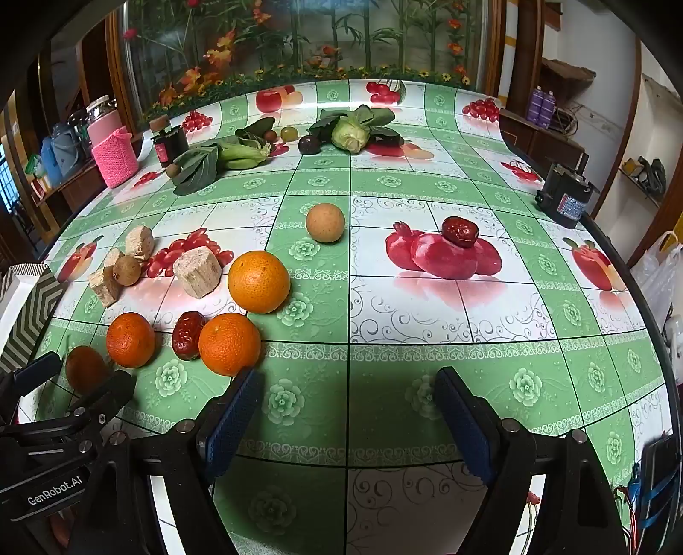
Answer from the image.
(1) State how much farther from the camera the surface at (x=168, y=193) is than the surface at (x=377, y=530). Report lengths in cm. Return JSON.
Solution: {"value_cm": 17.3}
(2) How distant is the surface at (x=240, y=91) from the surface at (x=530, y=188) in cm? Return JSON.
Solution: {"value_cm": 121.8}
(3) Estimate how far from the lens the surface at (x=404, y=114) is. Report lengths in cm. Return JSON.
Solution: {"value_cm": 37.0}
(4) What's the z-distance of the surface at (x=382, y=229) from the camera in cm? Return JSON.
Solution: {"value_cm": 18.8}
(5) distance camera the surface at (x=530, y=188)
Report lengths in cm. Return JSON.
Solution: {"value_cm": 25.8}
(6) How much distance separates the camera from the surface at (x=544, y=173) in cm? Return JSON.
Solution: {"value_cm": 28.7}
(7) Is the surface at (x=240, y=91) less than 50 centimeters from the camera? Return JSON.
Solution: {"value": false}
